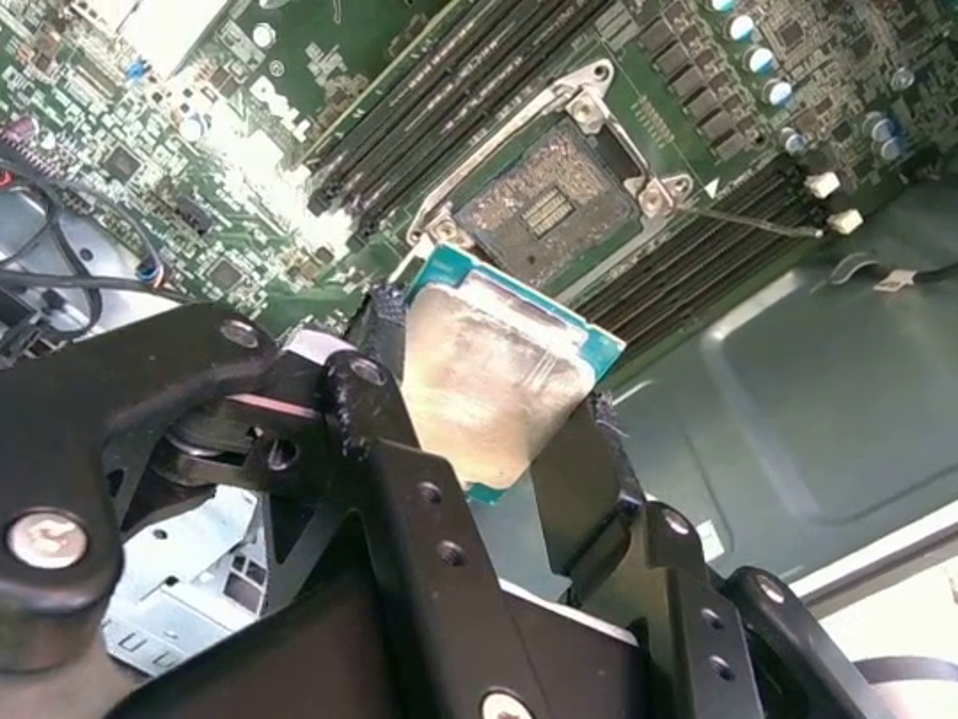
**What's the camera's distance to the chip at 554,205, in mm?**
286 millimetres

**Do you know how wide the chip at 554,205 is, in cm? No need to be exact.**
6 centimetres

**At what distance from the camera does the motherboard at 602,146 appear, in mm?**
272 millimetres

